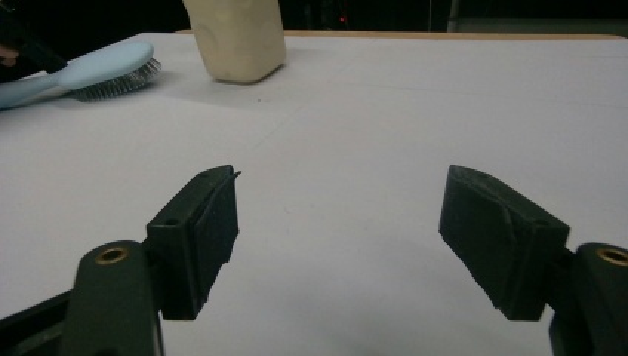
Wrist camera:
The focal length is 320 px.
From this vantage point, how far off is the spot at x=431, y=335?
5.2 in from the camera.
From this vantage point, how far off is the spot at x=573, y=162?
7.8 in from the camera.
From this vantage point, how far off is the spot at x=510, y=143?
8.7 in from the camera.
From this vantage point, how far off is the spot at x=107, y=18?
46.8 in from the camera.
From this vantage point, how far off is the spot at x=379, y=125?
10.3 in from the camera.
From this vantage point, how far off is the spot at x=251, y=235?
7.3 in from the camera.
